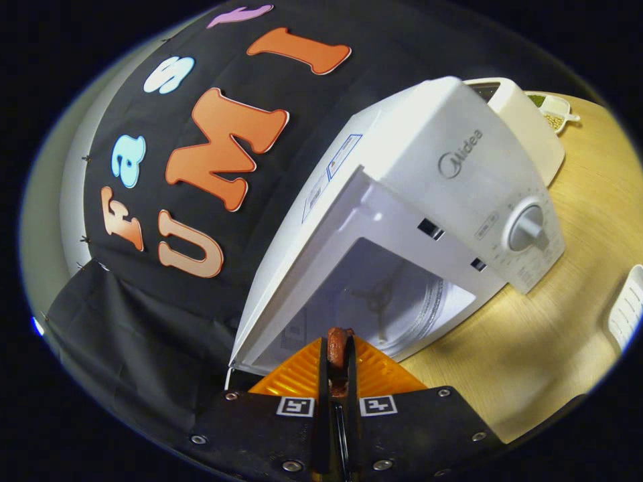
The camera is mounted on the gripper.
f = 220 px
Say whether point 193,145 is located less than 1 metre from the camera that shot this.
Yep.
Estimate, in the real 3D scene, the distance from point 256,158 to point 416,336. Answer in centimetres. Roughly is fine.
58 centimetres.
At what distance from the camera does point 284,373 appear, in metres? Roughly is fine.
0.09 metres.
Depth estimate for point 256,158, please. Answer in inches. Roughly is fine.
21 inches.
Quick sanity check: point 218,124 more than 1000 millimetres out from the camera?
Nope.
